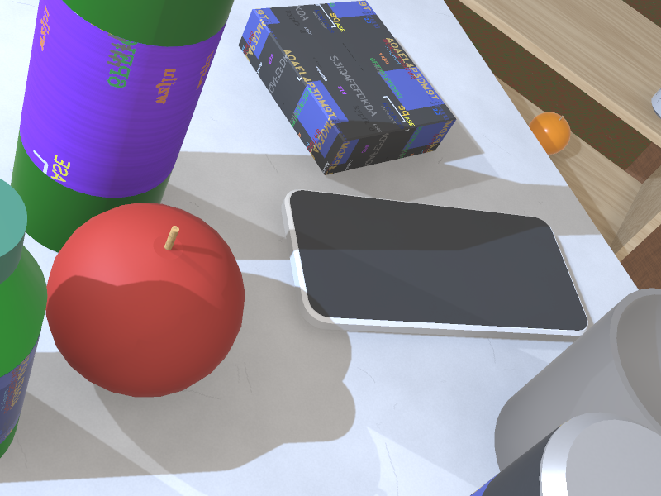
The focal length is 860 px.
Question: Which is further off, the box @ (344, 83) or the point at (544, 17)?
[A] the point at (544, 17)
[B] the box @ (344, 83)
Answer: A

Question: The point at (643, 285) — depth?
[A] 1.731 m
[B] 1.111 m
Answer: A

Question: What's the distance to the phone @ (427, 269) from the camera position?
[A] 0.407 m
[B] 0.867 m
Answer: A

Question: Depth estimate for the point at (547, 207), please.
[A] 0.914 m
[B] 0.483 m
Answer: B

